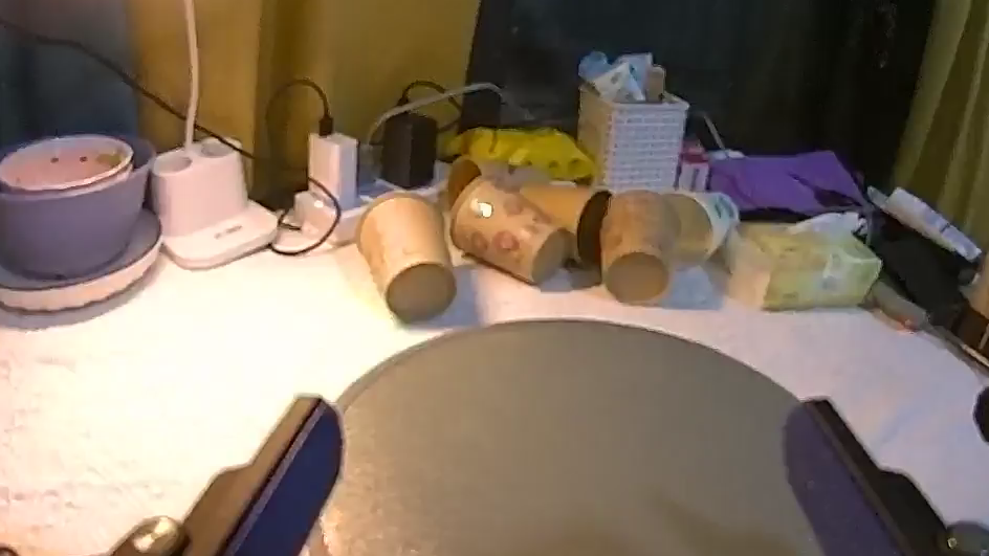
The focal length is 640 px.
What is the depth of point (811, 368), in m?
0.46
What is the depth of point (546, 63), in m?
0.82
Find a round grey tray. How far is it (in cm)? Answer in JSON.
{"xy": [564, 532], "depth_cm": 29.2}
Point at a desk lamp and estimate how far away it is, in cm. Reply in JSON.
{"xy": [209, 220], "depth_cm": 50.3}
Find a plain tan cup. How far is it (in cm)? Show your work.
Location: (401, 229)
Endpoints: (369, 265), (448, 249)
Size in the image = sqrt((448 - 369)^2 + (265 - 249)^2) = 81 px
Actual size ≈ 6.0 cm
Distance = focal length * actual size / size in the image = 640 * 6.0 / 81 = 47.4 cm
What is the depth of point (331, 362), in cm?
39.6
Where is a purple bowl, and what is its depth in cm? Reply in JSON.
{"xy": [51, 235], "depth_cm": 35.7}
